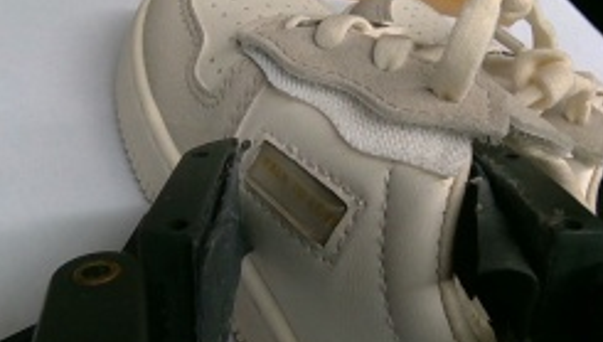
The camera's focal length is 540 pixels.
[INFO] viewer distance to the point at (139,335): 57 mm.
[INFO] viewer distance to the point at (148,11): 136 mm.
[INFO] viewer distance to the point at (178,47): 124 mm.
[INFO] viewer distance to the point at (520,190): 83 mm.
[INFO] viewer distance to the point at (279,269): 94 mm.
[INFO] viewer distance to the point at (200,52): 120 mm.
